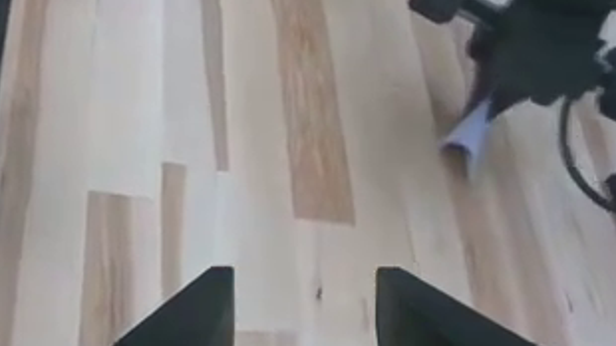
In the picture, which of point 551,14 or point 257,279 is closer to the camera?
point 257,279

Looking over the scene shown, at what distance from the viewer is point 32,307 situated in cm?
30.9

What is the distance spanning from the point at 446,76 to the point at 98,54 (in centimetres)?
29.5

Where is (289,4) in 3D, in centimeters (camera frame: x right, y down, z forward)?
(-1.6, -13.1, 50.7)

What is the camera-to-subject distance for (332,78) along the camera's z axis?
0.49m

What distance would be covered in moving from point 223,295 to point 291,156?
1.135 feet

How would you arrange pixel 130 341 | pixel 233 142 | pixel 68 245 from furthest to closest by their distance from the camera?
pixel 233 142, pixel 68 245, pixel 130 341

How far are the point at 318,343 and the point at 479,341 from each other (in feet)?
1.02

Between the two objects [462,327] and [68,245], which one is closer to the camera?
[462,327]

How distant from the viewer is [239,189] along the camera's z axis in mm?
403

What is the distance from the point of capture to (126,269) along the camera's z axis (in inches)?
13.49

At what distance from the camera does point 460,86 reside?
0.56 m

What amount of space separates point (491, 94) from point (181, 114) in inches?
9.45

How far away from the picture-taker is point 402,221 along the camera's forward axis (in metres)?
0.46

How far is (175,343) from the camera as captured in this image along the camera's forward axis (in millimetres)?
74

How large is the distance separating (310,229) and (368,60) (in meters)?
0.17

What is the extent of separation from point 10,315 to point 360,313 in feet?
0.67

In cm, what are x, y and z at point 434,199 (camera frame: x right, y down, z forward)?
(9.1, 2.0, 48.2)

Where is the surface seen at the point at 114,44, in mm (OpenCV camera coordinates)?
(-126, -83, 408)

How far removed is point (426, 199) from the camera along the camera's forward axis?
479mm

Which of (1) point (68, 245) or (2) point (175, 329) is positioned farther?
(1) point (68, 245)

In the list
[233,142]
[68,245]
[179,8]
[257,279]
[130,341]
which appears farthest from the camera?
[179,8]

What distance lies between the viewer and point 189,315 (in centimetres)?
8.3
